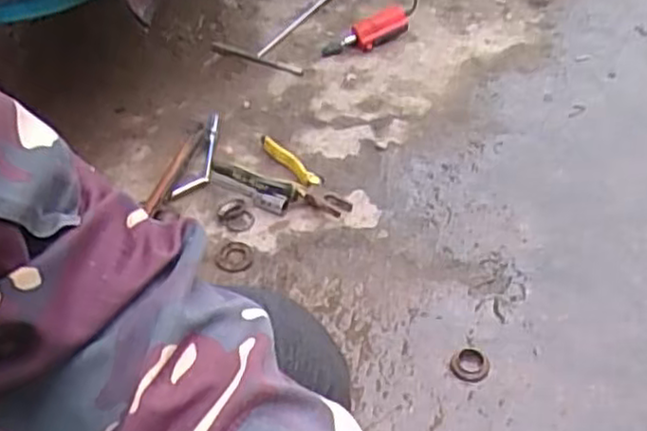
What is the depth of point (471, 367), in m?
0.788
